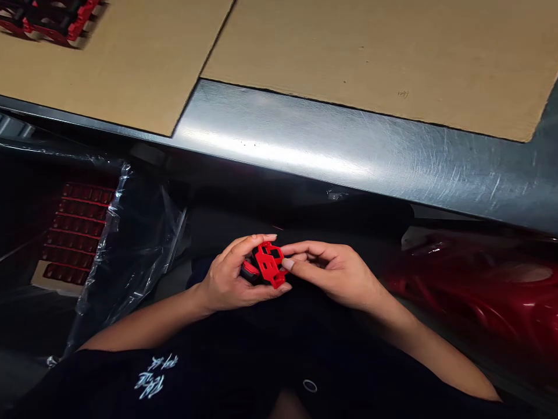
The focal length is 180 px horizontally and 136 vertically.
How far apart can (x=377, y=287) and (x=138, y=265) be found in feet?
1.69

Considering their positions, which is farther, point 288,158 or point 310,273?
point 288,158

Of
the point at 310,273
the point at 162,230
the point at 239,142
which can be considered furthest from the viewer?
the point at 162,230

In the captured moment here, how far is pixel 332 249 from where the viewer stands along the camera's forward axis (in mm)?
223

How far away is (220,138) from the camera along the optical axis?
225mm

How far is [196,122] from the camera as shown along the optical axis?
0.22m

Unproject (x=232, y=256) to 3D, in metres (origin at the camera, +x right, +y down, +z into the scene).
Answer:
(-0.052, 0.069, 0.201)

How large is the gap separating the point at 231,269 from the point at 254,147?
0.20 meters

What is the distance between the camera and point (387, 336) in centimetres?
23.2

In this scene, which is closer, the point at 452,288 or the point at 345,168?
the point at 345,168

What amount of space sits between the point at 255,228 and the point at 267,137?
0.54 metres

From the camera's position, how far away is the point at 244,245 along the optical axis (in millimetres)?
202

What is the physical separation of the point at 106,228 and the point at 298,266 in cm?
36.6

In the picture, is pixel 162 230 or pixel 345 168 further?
pixel 162 230

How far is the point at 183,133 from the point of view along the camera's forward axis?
220 mm

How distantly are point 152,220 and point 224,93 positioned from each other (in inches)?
15.37

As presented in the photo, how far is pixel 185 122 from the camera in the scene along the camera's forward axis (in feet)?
0.72

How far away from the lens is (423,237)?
1.17 metres

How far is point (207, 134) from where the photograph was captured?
224mm

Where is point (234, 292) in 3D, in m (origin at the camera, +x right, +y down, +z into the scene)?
(-0.051, 0.125, 0.206)

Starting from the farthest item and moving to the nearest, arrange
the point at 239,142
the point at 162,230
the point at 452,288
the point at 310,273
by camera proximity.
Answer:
the point at 452,288 → the point at 162,230 → the point at 239,142 → the point at 310,273

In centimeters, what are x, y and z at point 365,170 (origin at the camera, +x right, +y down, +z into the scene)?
(10.5, -6.4, 24.5)

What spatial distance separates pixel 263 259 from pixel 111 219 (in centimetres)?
31.8
